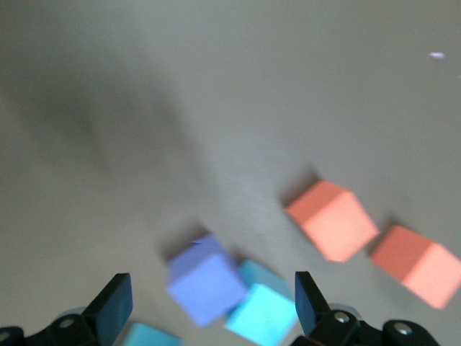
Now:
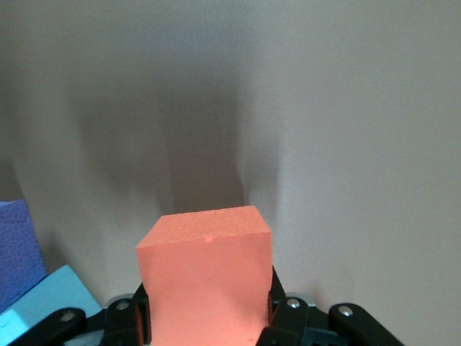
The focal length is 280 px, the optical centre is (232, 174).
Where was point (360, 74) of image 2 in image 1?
[373, 79]
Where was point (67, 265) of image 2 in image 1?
[249, 259]
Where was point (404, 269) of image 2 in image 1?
[437, 180]
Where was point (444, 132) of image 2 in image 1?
[432, 91]
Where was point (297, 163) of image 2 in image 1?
[355, 146]
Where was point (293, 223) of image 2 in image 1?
[365, 181]
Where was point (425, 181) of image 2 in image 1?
[431, 124]
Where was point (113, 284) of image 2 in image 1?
[278, 259]
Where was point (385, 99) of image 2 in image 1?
[392, 86]
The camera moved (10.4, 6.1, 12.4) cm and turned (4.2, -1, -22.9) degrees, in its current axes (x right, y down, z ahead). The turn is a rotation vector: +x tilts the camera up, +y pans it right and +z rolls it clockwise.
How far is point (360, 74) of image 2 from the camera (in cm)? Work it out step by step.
In image 1: (373, 79)
Lens distortion: small
Corrected for the turn = (373, 79) rotated by (-4.2, 1, 22.9) degrees = (399, 162)
Disparity in y = 162 - 74 = 88 px
Pixels from centre = 162 - 174 = -12 px
Depth = (focal length * move down - pixels from centre * move ahead) / disparity = (280 * 6.1 - (-12) * 12.4) / 88 = (1708 - (-148.8)) / 88 = 1856.8 / 88 = 21.1 cm
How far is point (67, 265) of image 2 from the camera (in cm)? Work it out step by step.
In image 1: (249, 259)
Lens distortion: small
Corrected for the turn = (249, 259) rotated by (-4.2, 1, 22.9) degrees = (215, 282)
Disparity in x = 215 - 67 = 148 px
Pixels from centre = 215 - 232 = -17 px
Depth = (focal length * move right - pixels from centre * move ahead) / disparity = (280 * 10.4 - (-17) * 12.4) / 148 = (2912 - (-210.8)) / 148 = 3122.8 / 148 = 21.1 cm
